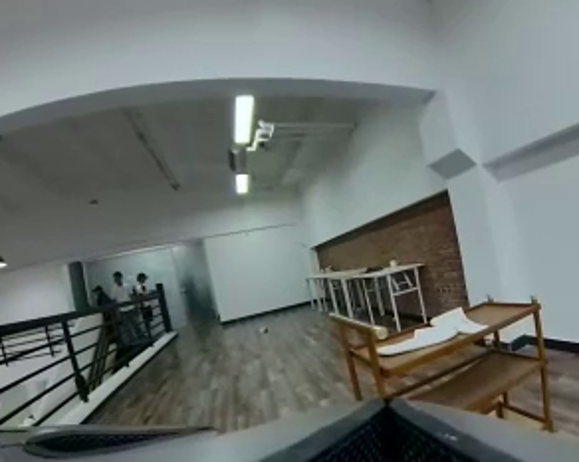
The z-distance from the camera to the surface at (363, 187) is 4.05 m.
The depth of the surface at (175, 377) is 3.51 m.
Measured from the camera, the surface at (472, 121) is 1.90 m away.
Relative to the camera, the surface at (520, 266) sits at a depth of 1.76 m.
